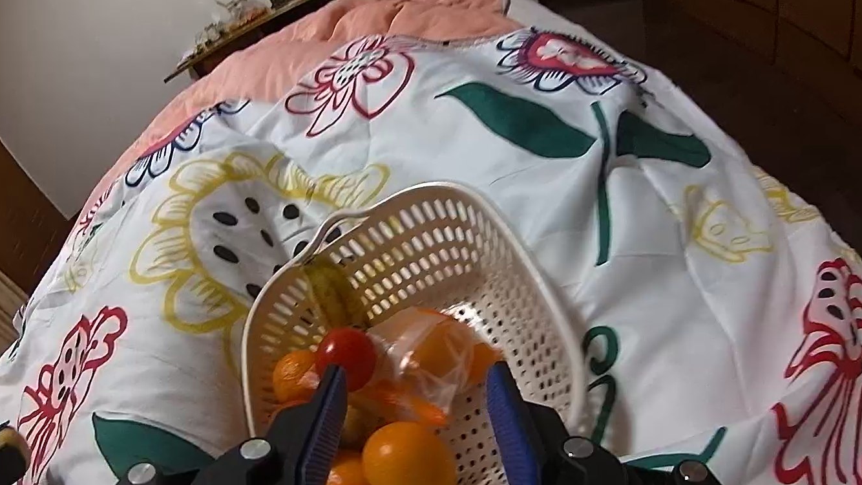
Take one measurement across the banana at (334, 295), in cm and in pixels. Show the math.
True span ≈ 2.5 cm
Edge pixels: (314, 307), (352, 286)
Span in the image = √((352 − 314)² + (307 − 286)²) = 43 px
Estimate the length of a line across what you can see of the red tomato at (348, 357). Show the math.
True span ≈ 2.7 cm
Edge pixels: (319, 343), (373, 369)
Span in the image = √((373 − 319)² + (369 − 343)²) = 60 px
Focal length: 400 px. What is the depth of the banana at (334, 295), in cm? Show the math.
Distance from the camera = focal length × true span ÷ span in the image = 400 × 2.5 ÷ 43 = 23.3 cm
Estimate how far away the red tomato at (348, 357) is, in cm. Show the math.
Distance from the camera = focal length × true span ÷ span in the image = 400 × 2.7 ÷ 60 = 18.0 cm
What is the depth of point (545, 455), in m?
0.074
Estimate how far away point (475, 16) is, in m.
0.652
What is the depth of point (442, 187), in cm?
20.8
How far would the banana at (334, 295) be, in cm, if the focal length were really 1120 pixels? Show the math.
Distance from the camera = focal length × true span ÷ span in the image = 1120 × 2.5 ÷ 43 = 65.1 cm
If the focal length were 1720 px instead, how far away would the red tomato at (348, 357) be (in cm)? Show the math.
Distance from the camera = focal length × true span ÷ span in the image = 1720 × 2.7 ÷ 60 = 77.4 cm
